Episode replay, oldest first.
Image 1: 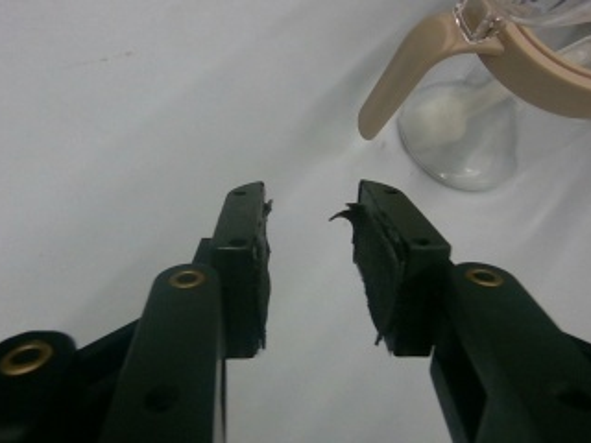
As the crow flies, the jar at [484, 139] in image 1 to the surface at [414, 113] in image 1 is 45 mm.
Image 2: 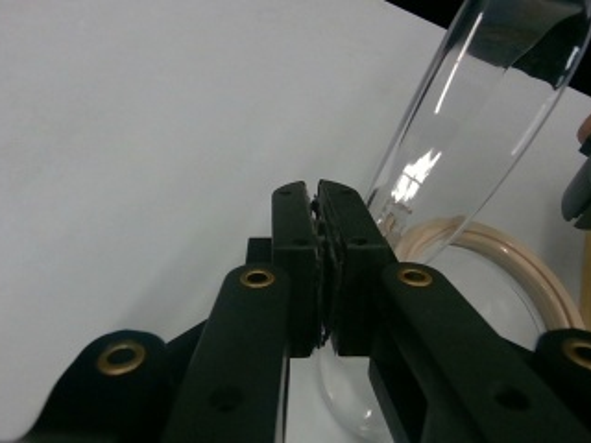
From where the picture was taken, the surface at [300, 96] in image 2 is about 339 mm away.
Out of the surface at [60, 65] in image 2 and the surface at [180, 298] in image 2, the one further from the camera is the surface at [60, 65] in image 2.
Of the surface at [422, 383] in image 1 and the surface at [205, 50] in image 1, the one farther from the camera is the surface at [205, 50] in image 1.
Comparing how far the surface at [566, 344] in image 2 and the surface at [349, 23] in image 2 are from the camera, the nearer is the surface at [566, 344] in image 2.
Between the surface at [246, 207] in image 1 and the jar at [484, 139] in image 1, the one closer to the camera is the surface at [246, 207] in image 1.
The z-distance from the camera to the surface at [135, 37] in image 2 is 333 mm.
